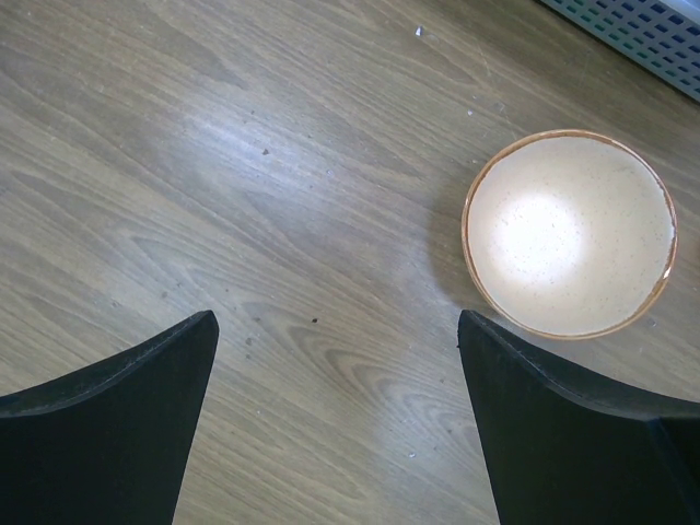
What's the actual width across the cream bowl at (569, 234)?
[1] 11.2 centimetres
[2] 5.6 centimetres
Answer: [1] 11.2 centimetres
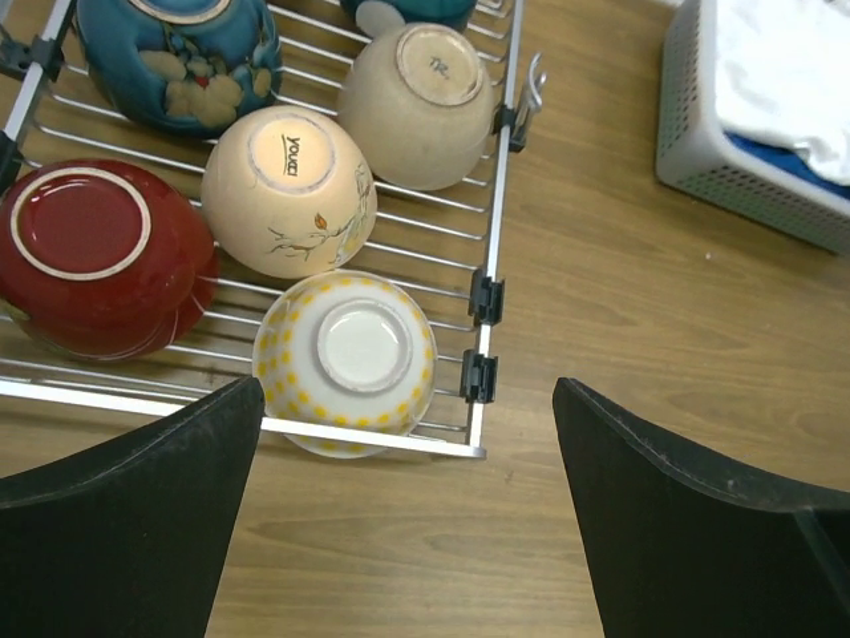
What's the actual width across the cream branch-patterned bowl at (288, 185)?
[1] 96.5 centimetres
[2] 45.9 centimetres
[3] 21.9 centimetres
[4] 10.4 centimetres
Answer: [4] 10.4 centimetres
